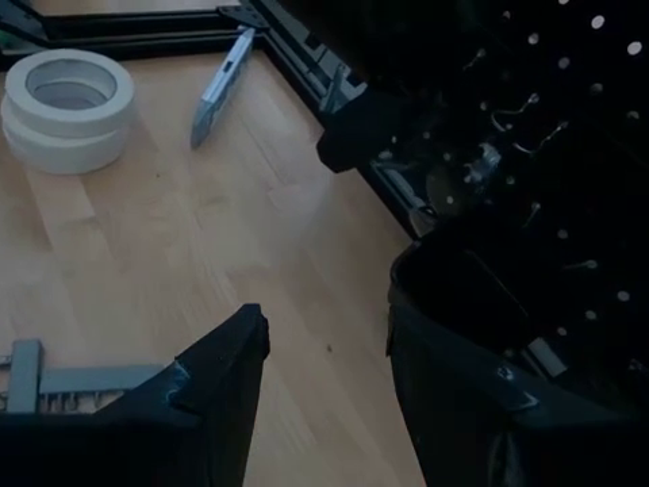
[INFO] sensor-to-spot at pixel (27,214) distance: 36.7 cm.
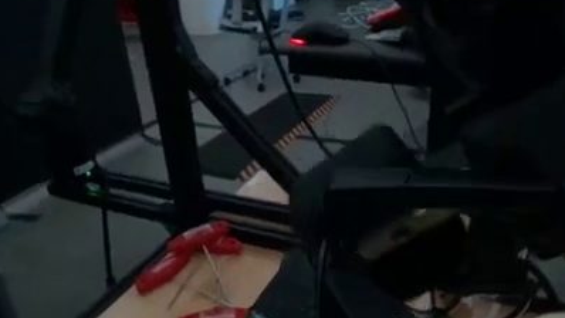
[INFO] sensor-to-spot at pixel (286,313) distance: 7.2 cm.
